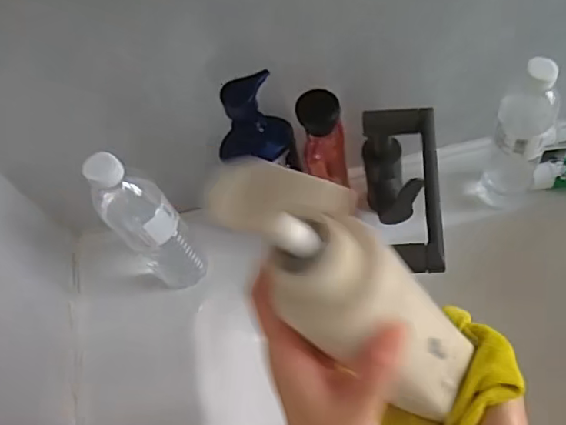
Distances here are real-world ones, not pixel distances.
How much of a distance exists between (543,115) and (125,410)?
0.572 m

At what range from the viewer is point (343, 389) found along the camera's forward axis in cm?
27.9

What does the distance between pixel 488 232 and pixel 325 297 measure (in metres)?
0.714

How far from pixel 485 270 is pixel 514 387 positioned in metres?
0.591

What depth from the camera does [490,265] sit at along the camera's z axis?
88.6cm

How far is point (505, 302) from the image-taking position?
87.6cm

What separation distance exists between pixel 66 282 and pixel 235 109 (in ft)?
1.084

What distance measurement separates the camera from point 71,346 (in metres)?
0.692

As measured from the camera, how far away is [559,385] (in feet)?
2.649

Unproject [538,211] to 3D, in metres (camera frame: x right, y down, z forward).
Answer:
(0.410, -0.003, 0.811)

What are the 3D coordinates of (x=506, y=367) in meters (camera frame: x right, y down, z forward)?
(0.155, 0.107, 0.345)

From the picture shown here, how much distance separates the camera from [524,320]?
856mm

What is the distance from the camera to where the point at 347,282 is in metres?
0.247

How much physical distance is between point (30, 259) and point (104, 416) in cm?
19.4

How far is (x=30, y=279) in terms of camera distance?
0.651m

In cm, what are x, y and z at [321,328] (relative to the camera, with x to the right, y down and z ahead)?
(2.0, 5.8, 26.5)

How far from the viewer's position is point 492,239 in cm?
87.6
